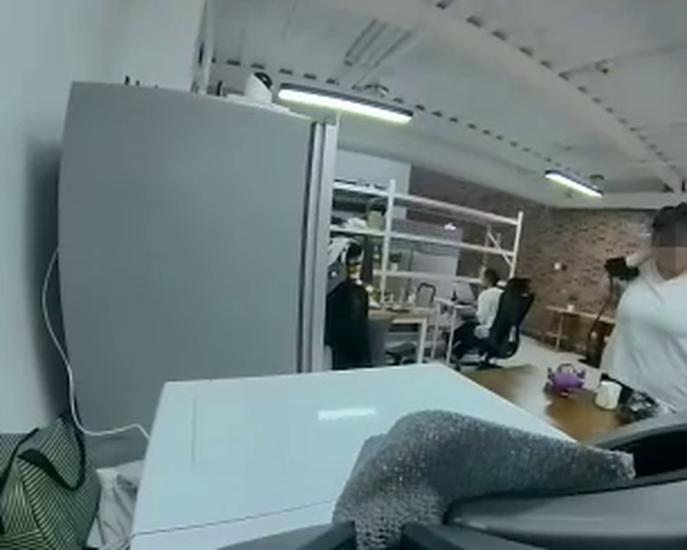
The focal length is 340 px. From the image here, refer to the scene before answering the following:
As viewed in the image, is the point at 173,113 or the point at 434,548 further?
the point at 173,113

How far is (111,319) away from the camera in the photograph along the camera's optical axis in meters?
0.620

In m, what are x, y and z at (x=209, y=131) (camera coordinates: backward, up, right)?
(-0.688, 0.300, -0.276)

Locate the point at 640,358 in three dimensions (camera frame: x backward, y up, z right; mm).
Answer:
(-982, -276, 1136)

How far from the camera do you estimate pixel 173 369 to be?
0.675m

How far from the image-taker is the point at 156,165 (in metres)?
0.647

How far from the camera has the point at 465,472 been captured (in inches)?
3.54

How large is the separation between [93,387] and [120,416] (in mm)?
83

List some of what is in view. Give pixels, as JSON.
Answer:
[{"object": "person", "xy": [670, 324]}, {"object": "microwave", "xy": [257, 438]}, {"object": "cloth", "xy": [434, 461]}]

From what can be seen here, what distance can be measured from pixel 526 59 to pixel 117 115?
2.835m

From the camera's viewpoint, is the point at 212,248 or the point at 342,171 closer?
the point at 212,248

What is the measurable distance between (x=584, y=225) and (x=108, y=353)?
16.405 feet

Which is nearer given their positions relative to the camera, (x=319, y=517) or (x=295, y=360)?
(x=319, y=517)

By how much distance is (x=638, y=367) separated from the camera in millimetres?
988

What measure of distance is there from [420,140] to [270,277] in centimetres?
338.3

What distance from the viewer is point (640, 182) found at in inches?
138.90

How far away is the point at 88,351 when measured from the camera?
59.9cm

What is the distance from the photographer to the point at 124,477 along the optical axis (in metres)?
0.491
